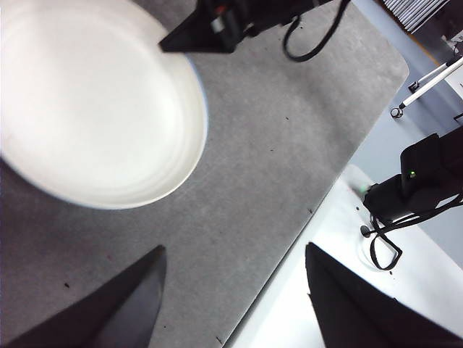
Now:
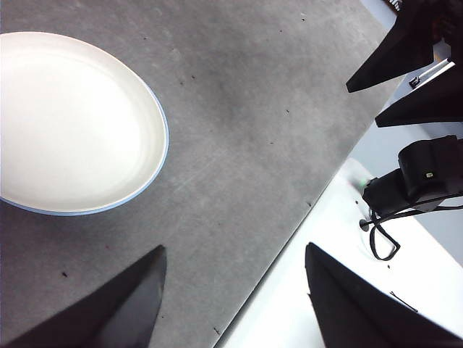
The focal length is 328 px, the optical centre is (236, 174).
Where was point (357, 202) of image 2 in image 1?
[357, 208]
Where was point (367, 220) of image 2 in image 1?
[368, 226]
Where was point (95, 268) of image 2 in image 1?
[97, 279]
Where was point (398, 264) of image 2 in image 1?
[400, 271]
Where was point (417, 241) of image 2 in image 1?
[419, 246]
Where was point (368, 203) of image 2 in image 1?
[369, 209]
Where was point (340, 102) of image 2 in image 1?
[339, 109]
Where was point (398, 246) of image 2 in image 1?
[400, 252]
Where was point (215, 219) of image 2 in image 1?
[217, 227]
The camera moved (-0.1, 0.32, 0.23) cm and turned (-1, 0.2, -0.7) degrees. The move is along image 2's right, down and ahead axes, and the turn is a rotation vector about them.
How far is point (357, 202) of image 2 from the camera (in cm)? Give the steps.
Match in image 1: (357, 208)
Lens distortion: small
With the camera's turn undone = (357, 208) rotated by (1, -0.2, 0.7) degrees = (355, 204)
Shift in x = 355 − 357 = -2 px, too small to triangulate
Depth ≈ 53.2 cm
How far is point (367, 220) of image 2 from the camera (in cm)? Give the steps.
Match in image 1: (368, 226)
Lens distortion: small
With the camera's turn undone = (368, 226) rotated by (1, -0.2, 0.7) degrees = (366, 222)
Shift in y = 222 − 220 = 2 px, too small to triangulate
Depth ≈ 52.5 cm
